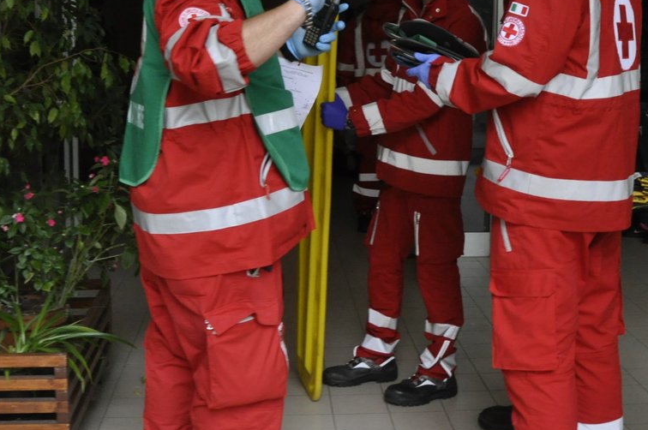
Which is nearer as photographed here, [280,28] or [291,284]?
[280,28]

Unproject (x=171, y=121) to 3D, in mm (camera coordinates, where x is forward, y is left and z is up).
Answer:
(2489, 375, 235)

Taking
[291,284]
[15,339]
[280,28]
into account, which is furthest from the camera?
[291,284]

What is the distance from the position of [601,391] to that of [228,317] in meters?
1.05

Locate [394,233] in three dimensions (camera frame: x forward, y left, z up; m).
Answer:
(3.73, -0.27, -0.07)

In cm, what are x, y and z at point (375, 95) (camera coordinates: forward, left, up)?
(385, -20, 47)

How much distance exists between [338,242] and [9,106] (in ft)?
10.3

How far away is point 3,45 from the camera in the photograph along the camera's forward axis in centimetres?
353

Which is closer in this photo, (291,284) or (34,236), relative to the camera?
(34,236)

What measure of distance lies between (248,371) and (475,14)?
185cm

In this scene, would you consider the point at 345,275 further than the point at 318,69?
Yes

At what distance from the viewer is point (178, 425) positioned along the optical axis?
2773 mm

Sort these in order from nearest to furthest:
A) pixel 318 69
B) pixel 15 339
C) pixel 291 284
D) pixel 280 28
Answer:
pixel 280 28 < pixel 318 69 < pixel 15 339 < pixel 291 284

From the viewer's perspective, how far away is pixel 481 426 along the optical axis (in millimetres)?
3415

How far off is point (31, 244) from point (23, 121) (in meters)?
0.42

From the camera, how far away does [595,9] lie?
2468 millimetres

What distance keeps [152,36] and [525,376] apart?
1263 mm

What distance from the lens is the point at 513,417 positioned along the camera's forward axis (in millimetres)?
2604

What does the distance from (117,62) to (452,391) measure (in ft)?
5.95

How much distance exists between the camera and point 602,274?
268 cm

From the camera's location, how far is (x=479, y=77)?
2.50m

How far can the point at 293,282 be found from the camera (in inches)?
212

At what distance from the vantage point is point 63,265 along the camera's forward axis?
3527 mm
